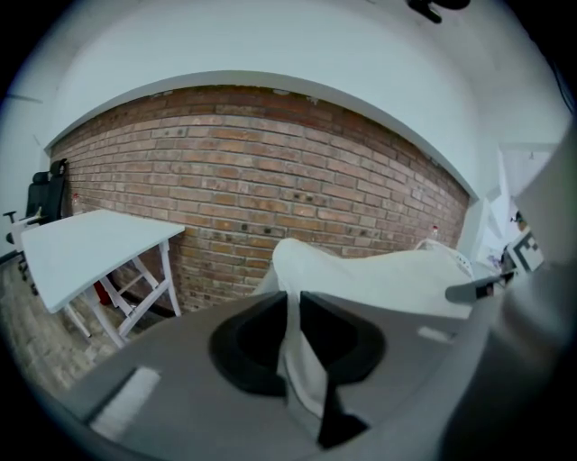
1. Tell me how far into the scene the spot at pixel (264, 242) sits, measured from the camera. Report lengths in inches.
25.2 inches
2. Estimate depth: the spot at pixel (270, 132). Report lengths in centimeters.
52.0 centimeters
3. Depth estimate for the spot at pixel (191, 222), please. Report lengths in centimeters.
57.3 centimeters
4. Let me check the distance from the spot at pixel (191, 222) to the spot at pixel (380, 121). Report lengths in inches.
41.1 inches
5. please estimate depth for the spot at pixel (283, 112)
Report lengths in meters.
0.502 meters
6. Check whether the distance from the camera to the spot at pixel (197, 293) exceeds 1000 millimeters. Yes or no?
no
